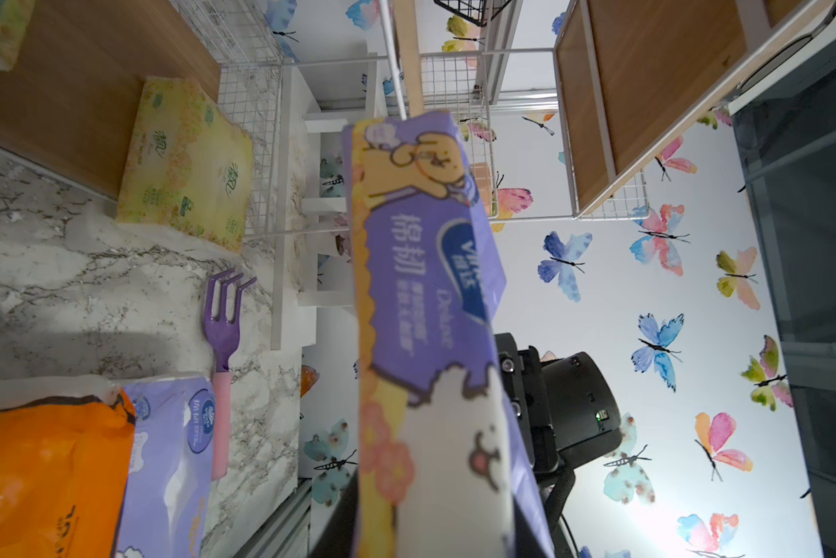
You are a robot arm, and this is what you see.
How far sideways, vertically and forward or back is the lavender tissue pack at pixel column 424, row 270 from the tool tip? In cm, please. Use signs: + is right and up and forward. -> +0.0, +5.7, -0.3
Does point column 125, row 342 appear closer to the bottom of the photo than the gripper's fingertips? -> no
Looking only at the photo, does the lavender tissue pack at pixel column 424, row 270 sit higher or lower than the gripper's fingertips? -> higher
